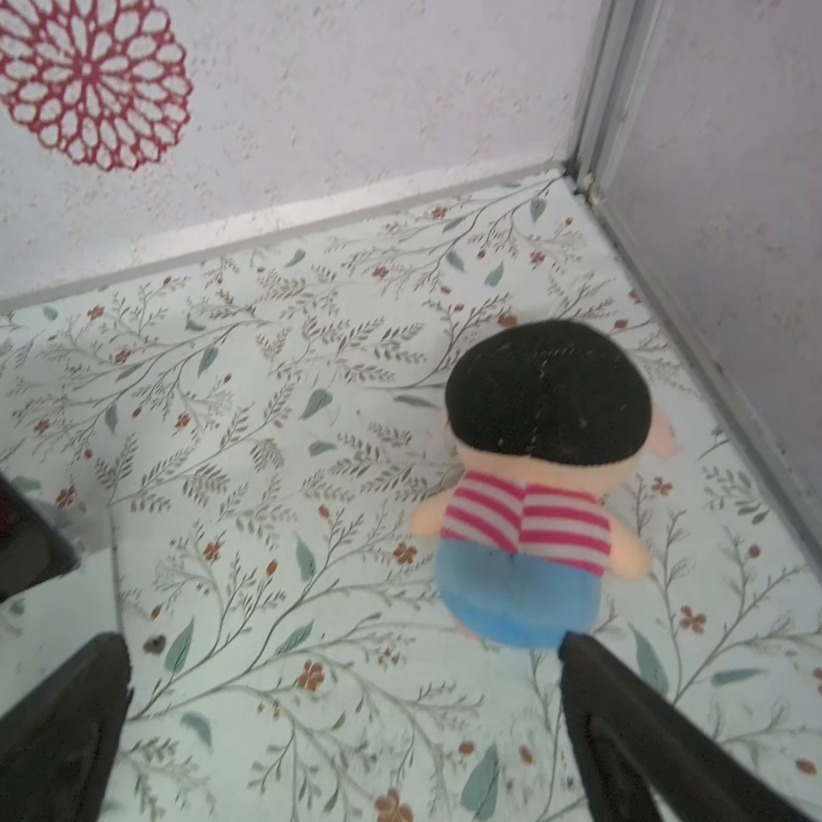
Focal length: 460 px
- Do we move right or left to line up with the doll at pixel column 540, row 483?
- Right.
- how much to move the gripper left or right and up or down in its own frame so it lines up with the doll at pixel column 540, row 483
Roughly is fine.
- 104 mm right, 58 mm down.
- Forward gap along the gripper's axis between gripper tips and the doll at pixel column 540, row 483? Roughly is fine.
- About 133 mm.
